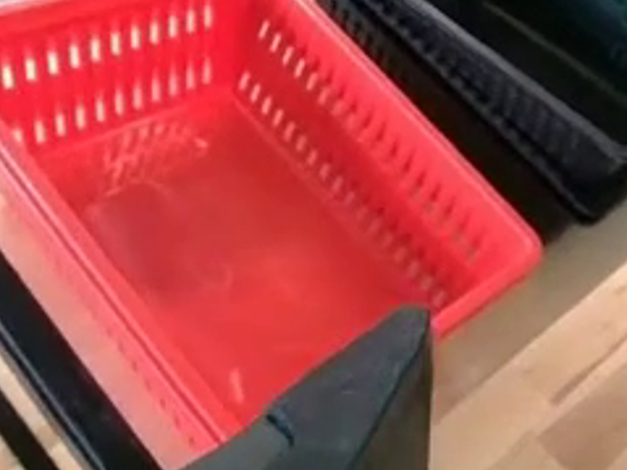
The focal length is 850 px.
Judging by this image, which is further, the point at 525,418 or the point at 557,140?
the point at 525,418

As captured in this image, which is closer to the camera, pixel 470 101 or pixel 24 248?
pixel 24 248

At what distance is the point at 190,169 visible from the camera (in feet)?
1.061

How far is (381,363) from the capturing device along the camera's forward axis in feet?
0.288

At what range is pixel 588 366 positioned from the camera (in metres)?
0.494

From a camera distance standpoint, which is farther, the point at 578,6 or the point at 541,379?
the point at 541,379

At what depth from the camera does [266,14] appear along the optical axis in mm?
316

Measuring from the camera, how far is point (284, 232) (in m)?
0.318

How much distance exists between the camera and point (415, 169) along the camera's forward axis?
282mm

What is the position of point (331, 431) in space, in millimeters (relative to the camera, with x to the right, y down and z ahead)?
(2, 16, 73)

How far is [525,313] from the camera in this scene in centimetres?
32.1

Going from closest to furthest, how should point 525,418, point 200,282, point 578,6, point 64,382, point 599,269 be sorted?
point 64,382, point 200,282, point 599,269, point 578,6, point 525,418

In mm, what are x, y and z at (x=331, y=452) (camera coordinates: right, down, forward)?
(2, 17, 69)

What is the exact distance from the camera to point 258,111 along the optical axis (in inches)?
13.21

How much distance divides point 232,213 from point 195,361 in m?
0.059

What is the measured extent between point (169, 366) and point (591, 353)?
1.143ft

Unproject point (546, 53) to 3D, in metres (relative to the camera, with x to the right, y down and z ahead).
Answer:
(0.114, -0.089, 0.401)

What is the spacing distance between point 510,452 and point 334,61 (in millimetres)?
254

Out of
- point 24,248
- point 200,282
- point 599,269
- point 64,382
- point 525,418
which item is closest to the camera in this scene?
point 64,382

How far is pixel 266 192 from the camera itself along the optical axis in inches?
12.83

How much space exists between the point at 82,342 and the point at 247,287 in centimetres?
6.2

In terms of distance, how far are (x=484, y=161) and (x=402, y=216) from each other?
0.153ft

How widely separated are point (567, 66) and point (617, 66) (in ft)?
0.085
